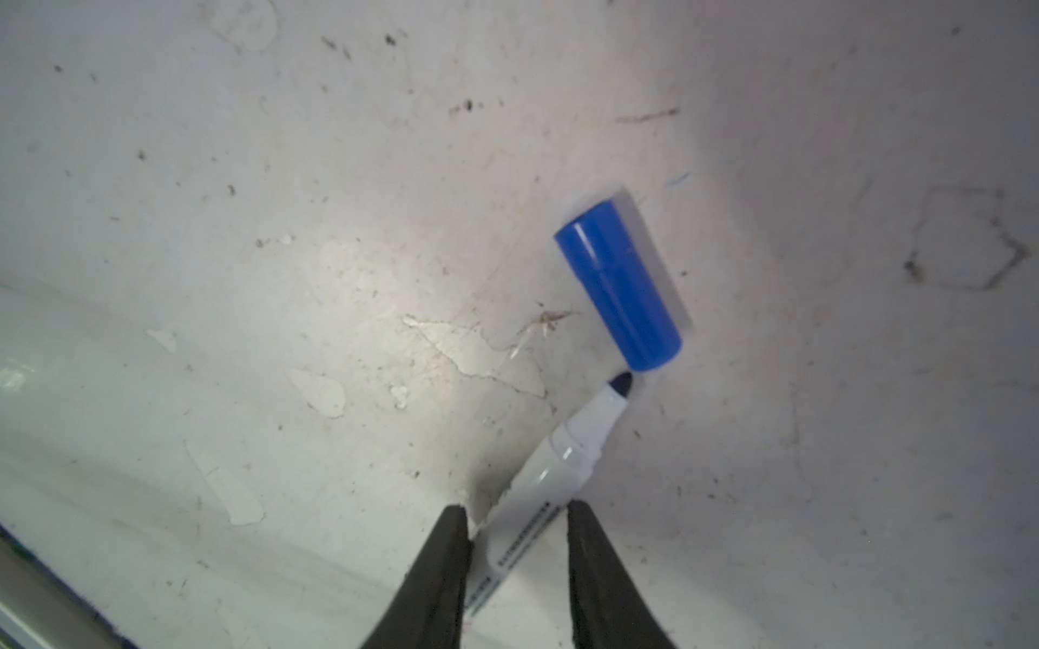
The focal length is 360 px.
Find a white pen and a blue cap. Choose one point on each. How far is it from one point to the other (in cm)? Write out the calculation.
White pen: at (514, 512), depth ≈ 8.2 cm
Blue cap: at (593, 239), depth ≈ 7.3 cm
Gap across the image ≈ 5.8 cm
Depth gap = 8.2 − 7.3 = 0.9 cm
Distance = √(gap across the image² + depth gap²) = √(5.8² + 0.9²) = 5.9 cm
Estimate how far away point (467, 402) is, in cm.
9.6
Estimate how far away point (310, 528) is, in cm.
11.0
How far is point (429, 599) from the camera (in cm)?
6.4
